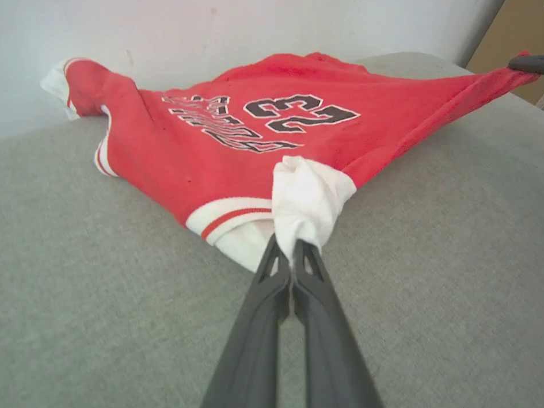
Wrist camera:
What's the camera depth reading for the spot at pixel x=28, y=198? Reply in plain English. Somewhere near 206 millimeters.
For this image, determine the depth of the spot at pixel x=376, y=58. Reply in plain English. It's 475 millimeters away.
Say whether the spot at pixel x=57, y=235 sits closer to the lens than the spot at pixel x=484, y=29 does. Yes.
